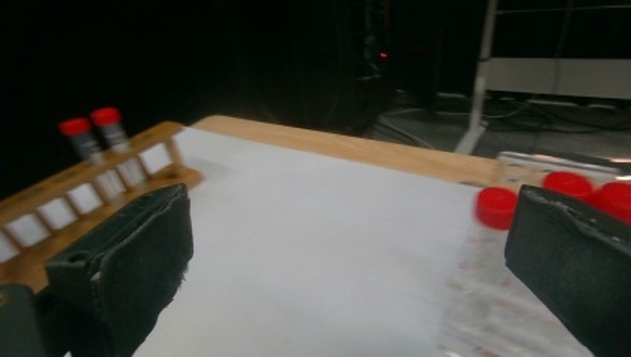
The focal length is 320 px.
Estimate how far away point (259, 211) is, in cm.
37.3
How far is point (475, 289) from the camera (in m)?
0.175
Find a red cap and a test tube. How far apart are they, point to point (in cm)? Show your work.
Red cap: pixel (496, 203), depth: about 14.9 cm
Test tube: pixel (106, 115), depth: about 33.1 cm
Gap across the image: about 30.8 cm
Depth gap = 33.1 - 14.9 = 18.2 cm
Distance = sqrt(gap across the image^2 + depth gap^2) = sqrt(30.8^2 + 18.2^2) = 35.8 cm
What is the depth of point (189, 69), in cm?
142.6
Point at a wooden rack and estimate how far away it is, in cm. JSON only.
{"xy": [23, 268], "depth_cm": 32.5}
